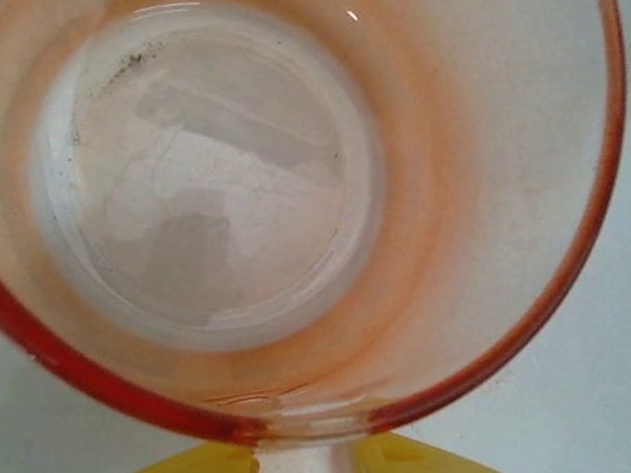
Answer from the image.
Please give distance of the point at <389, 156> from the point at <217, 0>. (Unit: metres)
~0.057m
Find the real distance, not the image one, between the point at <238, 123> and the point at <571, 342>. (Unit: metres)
~0.121m
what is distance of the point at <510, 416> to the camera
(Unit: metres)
~0.162m
